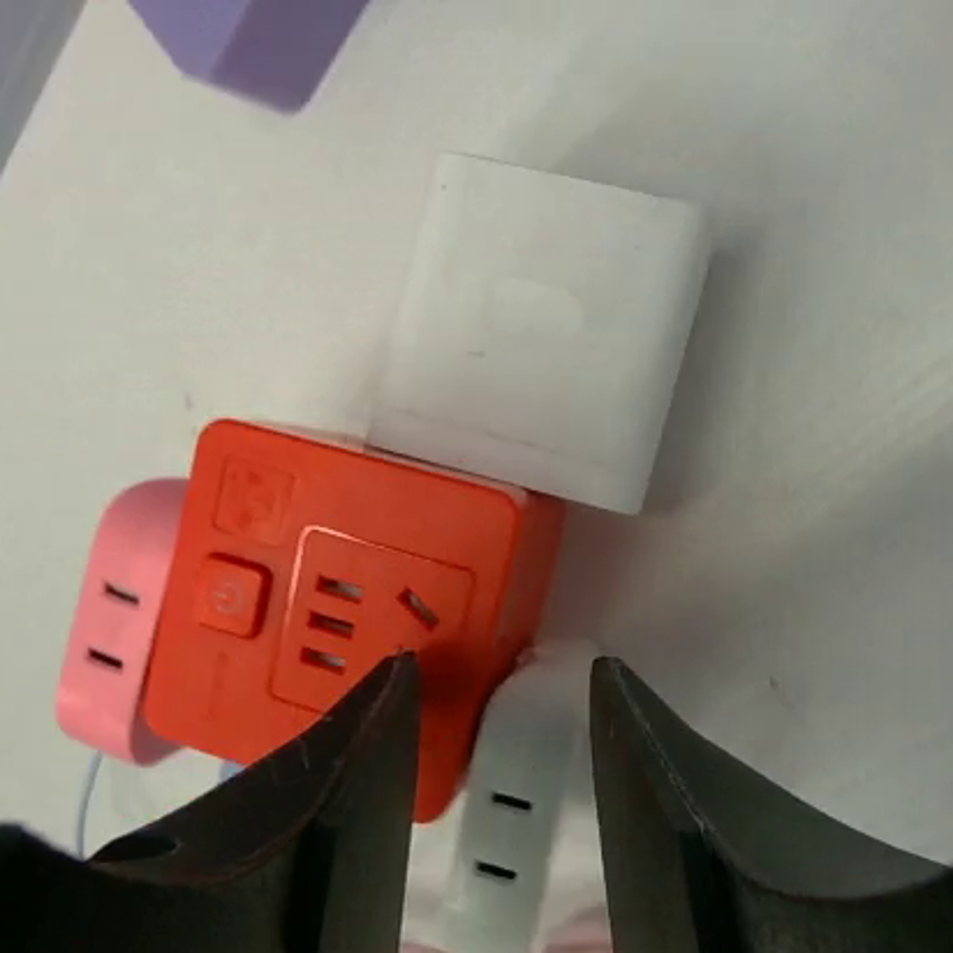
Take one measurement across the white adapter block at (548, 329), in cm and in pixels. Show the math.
Real size ≈ 4.9 cm
Endpoints: (406, 291), (681, 365)
Size in pixels = √((681 − 406)² + (365 − 291)²) = 285 px
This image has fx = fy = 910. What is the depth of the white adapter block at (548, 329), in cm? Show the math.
Depth = focal length × real size / size in pixels = 910 × 4.9 / 285 = 15.6 cm
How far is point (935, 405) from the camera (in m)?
0.167
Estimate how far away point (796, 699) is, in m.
0.189
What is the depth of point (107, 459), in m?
0.298
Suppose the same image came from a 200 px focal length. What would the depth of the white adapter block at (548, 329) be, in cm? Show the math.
Depth = focal length × real size / size in pixels = 200 × 4.9 / 285 = 3.4 cm
